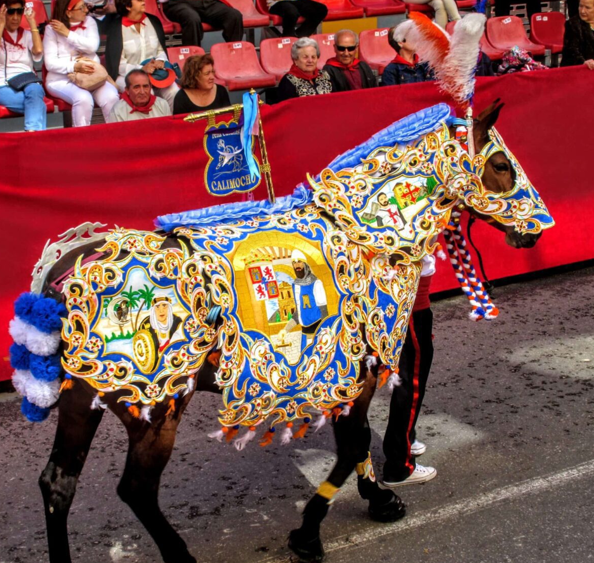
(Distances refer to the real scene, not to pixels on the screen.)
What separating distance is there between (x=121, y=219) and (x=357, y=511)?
9.30 feet

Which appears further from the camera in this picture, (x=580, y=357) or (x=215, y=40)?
(x=215, y=40)

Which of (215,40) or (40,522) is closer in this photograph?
(40,522)

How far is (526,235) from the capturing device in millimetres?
4098

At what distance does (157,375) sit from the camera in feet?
10.8

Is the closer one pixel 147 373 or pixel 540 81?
pixel 147 373

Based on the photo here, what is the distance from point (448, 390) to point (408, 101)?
2.47 metres

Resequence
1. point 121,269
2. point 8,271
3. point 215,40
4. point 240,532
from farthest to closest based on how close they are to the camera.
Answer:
1. point 215,40
2. point 8,271
3. point 240,532
4. point 121,269

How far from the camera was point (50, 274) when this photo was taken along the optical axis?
3353mm

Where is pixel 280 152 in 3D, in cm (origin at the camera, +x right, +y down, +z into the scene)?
(-13, -99, 648)

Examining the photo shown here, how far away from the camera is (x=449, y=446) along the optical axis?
4977 mm

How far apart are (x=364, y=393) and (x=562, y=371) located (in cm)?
274

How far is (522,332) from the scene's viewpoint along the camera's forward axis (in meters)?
6.74

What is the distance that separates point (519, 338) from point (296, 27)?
5387 mm

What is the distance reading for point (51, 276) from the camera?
11.0ft

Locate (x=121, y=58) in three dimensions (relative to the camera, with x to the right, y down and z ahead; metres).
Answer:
(-1.72, -2.18, 8.26)

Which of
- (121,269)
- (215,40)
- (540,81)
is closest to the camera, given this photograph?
(121,269)

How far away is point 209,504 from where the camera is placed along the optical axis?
14.5 feet

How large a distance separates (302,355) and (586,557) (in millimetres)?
1584

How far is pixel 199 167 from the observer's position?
6.22m

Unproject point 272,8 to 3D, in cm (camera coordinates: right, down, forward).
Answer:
(-29, -328, 1014)

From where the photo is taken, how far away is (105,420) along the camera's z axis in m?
5.49

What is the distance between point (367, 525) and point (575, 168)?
15.8 feet
